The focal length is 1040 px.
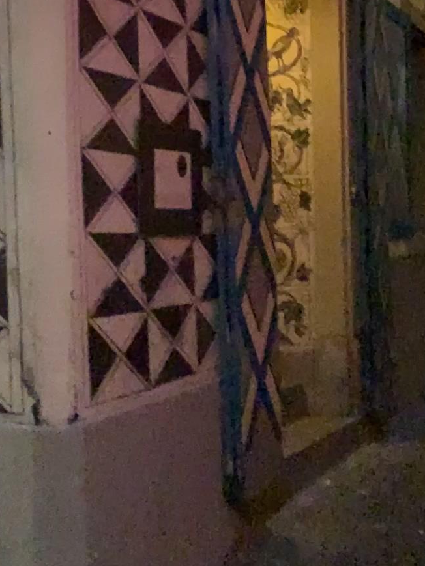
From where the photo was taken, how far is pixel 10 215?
125 inches

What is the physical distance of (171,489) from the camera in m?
3.74

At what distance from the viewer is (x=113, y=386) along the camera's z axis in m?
3.44

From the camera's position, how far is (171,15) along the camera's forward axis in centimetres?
375

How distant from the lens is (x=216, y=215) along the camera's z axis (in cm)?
409

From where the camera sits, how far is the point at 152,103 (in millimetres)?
3627

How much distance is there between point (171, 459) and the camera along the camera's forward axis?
12.3ft

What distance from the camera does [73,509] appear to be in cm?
318
